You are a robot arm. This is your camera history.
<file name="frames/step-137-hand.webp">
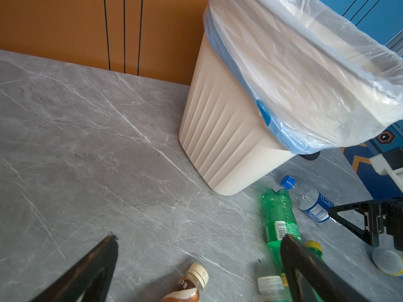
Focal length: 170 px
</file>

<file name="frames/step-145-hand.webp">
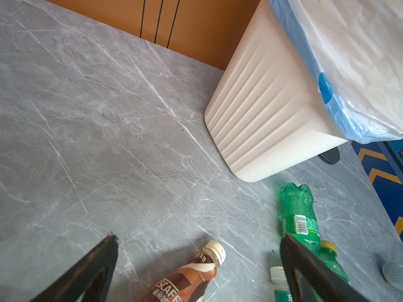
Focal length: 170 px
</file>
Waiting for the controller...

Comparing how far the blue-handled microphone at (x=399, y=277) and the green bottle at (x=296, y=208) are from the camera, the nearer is the green bottle.
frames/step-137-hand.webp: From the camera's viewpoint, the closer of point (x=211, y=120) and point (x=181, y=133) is point (x=211, y=120).
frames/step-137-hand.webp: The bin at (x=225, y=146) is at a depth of 273 mm.
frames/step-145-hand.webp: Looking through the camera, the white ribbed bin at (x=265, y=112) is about 248 mm away.
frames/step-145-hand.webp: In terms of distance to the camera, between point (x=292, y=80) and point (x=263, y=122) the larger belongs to point (x=263, y=122).
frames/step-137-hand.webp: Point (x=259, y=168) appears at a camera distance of 259 mm.
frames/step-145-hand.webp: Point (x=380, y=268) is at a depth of 426 mm.
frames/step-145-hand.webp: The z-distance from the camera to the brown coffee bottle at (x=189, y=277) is 213 mm.
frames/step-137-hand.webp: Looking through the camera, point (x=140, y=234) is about 284 mm away.
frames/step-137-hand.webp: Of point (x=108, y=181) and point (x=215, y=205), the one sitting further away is point (x=215, y=205).
